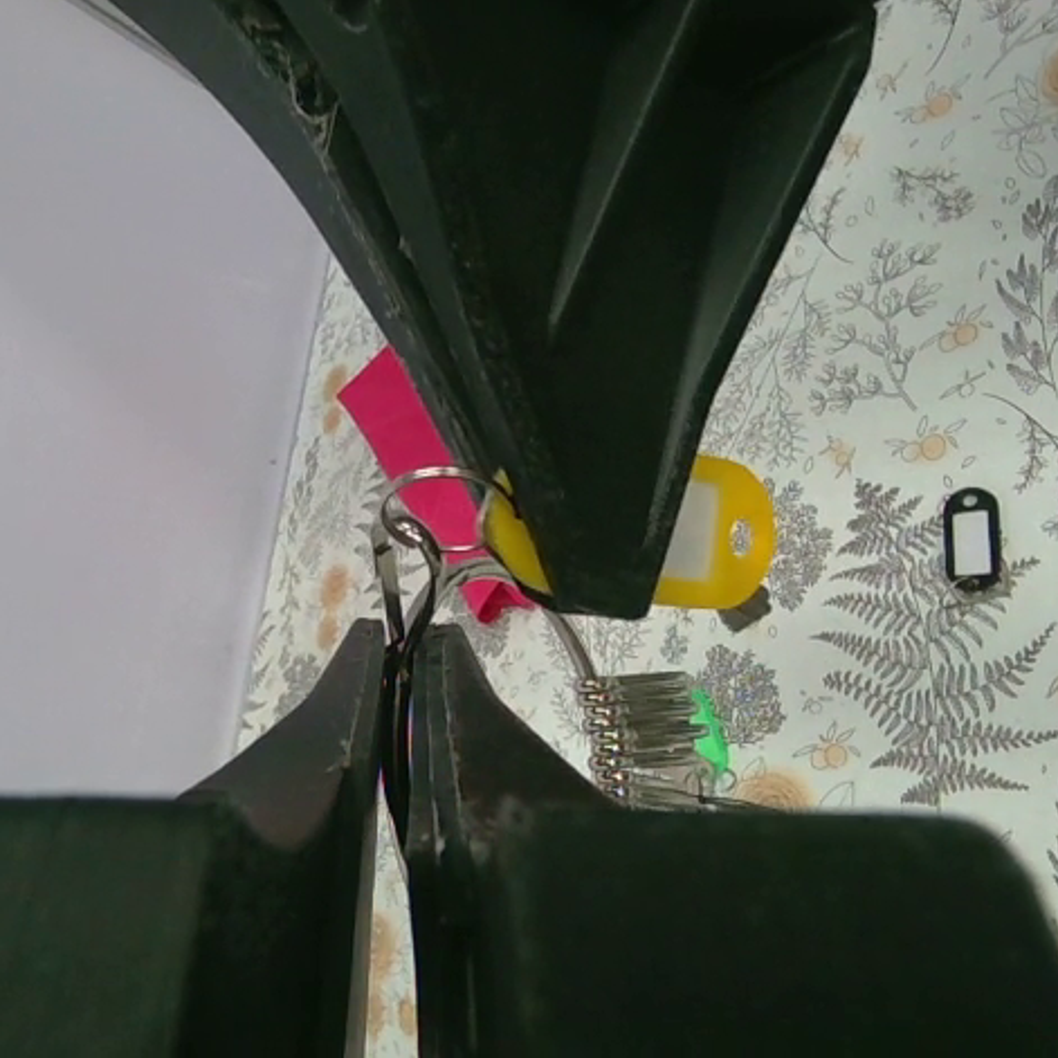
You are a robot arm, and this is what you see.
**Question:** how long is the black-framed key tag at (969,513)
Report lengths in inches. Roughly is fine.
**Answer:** approx. 2 in

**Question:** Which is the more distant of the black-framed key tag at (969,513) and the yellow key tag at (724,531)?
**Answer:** the black-framed key tag

